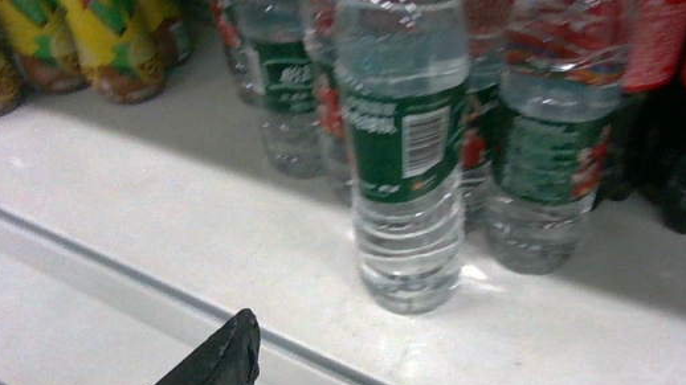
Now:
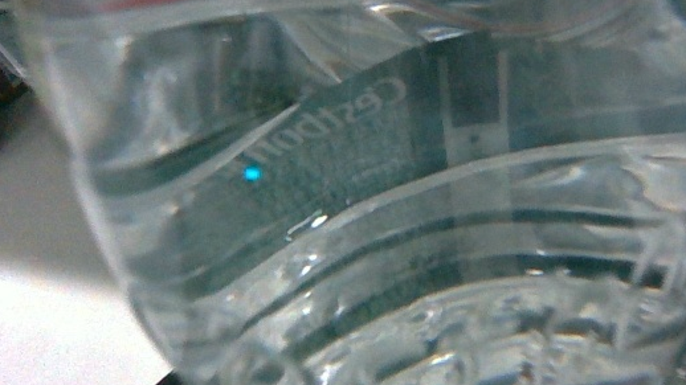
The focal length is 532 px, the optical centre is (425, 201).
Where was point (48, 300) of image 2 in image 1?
[188, 173]
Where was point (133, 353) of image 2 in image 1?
[233, 204]
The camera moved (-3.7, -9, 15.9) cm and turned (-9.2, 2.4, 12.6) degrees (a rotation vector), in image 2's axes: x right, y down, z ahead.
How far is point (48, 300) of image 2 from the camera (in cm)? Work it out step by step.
In image 1: (188, 173)
Lens distortion: small
Without the rotation = (188, 173) rotated by (9.2, -2.4, -12.6) degrees = (147, 142)
Disparity in y = 142 - 300 = -158 px
Pixels from centre = 142 - 201 = -59 px
Depth = (focal length * move down - pixels from centre * move ahead) / disparity = (532 * (-9) - (-59) * 15.9) / (-158) = (-4788 - (-938.1)) / (-158) = -3849.9 / (-158) = 24.4 cm
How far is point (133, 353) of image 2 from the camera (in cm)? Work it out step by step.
In image 1: (233, 204)
Lens distortion: small
Without the rotation = (233, 204) rotated by (9.2, -2.4, -12.6) degrees = (202, 164)
Disparity in y = 164 - 353 = -189 px
Pixels from centre = 164 - 201 = -37 px
Depth = (focal length * move down - pixels from centre * move ahead) / disparity = (532 * (-9) - (-37) * 15.9) / (-189) = (-4788 - (-588.3)) / (-189) = -4199.7 / (-189) = 22.2 cm
